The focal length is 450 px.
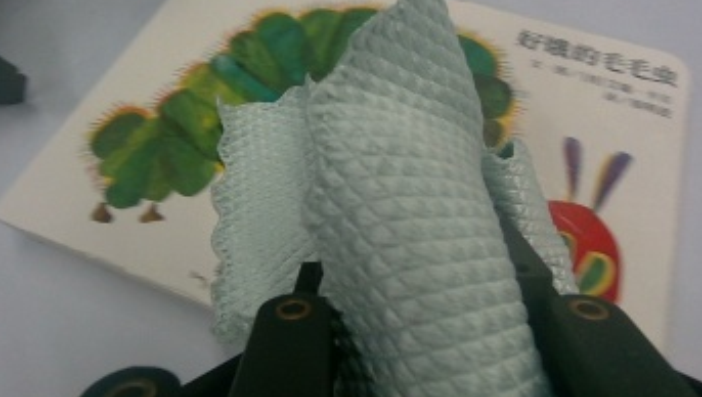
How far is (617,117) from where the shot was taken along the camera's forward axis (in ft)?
0.436

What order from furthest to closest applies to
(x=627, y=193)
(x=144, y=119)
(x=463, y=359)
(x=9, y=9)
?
(x=9, y=9), (x=144, y=119), (x=627, y=193), (x=463, y=359)

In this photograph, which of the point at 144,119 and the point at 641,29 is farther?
the point at 641,29

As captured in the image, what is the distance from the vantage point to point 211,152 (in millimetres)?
128

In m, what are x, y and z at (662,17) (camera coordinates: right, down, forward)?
(0.121, -0.070, 0.168)

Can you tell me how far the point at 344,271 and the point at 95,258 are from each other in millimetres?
86

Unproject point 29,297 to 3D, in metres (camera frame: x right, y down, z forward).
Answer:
(-0.096, 0.030, 0.136)

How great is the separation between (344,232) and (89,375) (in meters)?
0.099

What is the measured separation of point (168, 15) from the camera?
166mm

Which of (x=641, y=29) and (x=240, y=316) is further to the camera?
(x=641, y=29)

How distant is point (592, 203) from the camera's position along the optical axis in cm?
12.0

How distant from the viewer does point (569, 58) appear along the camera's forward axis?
14.4cm

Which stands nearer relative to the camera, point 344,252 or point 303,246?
point 344,252

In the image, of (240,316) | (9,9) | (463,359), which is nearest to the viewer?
(463,359)

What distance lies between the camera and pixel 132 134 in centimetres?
14.0

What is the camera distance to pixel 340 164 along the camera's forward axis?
0.071 meters

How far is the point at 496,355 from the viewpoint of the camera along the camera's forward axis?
0.200 ft

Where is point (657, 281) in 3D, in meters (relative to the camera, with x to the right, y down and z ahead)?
(0.079, 0.021, 0.109)

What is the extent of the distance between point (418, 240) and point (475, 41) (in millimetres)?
107

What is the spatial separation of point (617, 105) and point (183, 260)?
5.36 inches

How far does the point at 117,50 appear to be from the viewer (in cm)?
18.3

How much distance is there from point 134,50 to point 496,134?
126 mm
